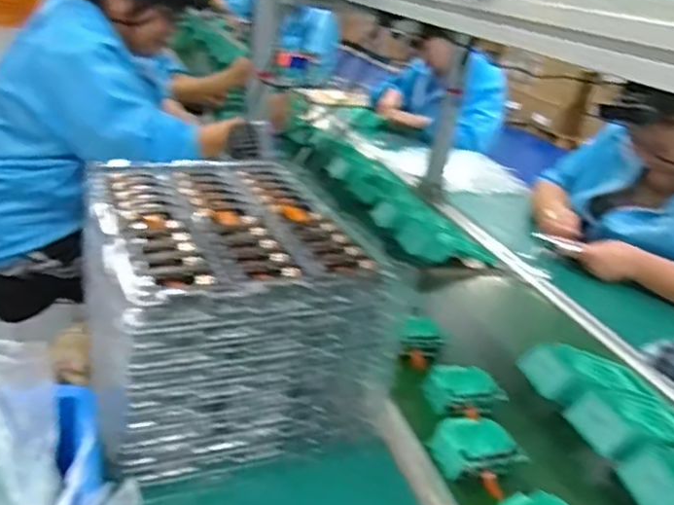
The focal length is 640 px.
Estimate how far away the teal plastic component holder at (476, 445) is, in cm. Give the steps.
Endpoints: (430, 455), (515, 440)
True size ~ 9.4 cm
Size in pixels = sqrt((515 - 430)**2 + (455 - 440)**2) = 86 px
Depth = focal length * true size / size in pixels = 640 * 9.4 / 86 = 70.0 cm
